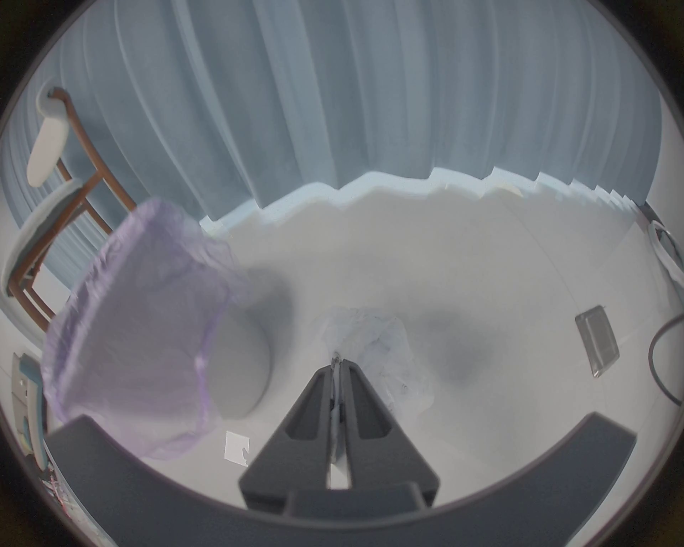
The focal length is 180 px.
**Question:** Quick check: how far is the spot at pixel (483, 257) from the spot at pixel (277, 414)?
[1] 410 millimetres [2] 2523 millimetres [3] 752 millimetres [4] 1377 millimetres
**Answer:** [1]

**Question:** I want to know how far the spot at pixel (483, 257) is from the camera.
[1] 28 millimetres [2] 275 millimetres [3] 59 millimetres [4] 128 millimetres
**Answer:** [2]

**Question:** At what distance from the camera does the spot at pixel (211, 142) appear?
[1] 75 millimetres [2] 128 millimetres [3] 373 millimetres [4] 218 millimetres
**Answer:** [3]

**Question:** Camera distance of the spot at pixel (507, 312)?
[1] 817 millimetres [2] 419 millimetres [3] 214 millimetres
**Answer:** [3]

